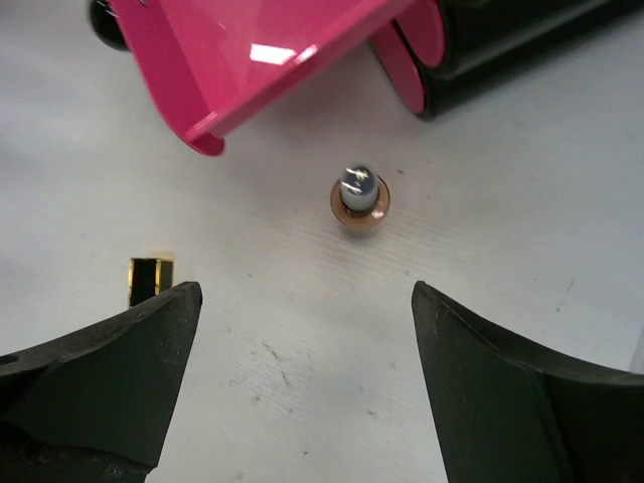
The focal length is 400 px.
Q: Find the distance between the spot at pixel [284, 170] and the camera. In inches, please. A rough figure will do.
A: The spot at pixel [284, 170] sits about 12 in away.
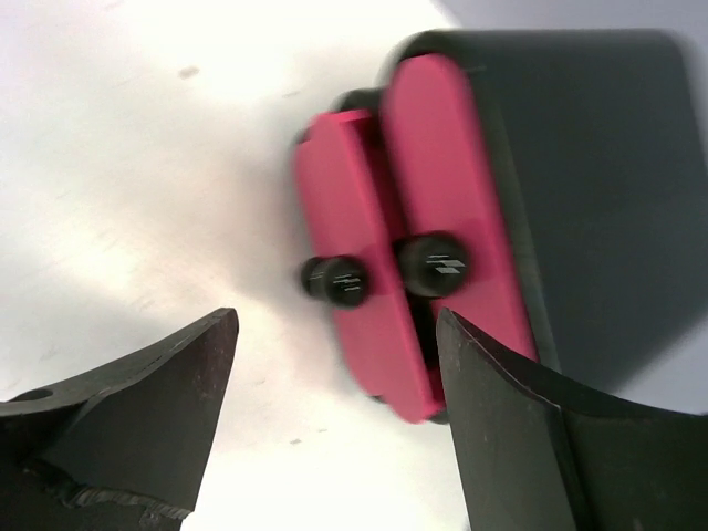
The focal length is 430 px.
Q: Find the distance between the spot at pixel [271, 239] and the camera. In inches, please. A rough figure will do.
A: The spot at pixel [271, 239] sits about 12 in away.
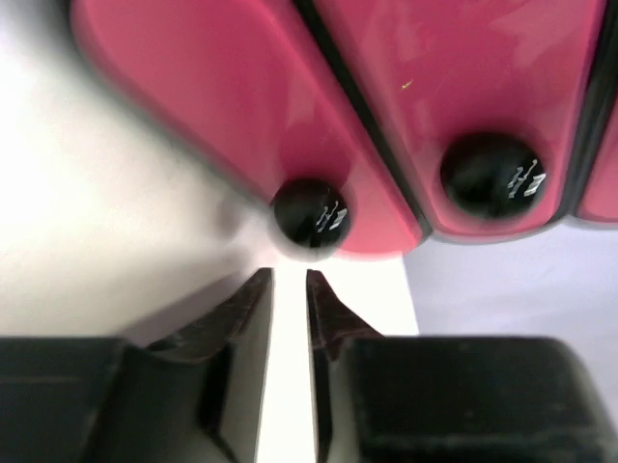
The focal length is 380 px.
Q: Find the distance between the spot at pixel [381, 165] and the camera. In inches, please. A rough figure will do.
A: The spot at pixel [381, 165] sits about 5 in away.
